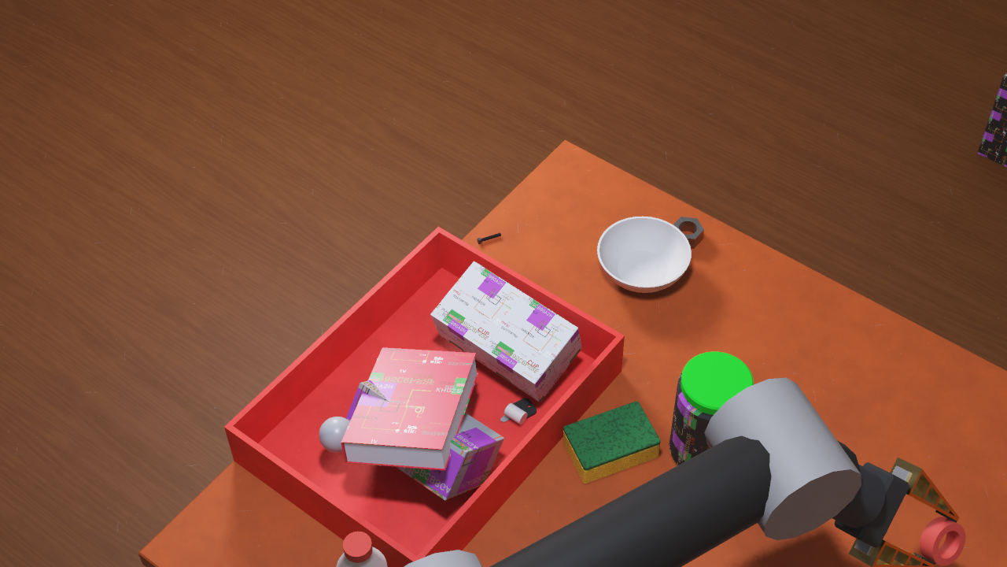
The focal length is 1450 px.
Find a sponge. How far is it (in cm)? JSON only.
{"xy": [610, 442], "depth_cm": 174.2}
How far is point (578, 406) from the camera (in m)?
1.78
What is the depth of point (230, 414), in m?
2.57
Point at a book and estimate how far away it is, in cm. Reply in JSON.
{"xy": [411, 409], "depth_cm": 167.8}
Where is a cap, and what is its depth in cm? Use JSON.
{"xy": [515, 413], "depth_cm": 178.7}
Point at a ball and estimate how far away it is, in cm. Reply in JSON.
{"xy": [333, 433], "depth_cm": 168.8}
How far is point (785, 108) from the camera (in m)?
3.05
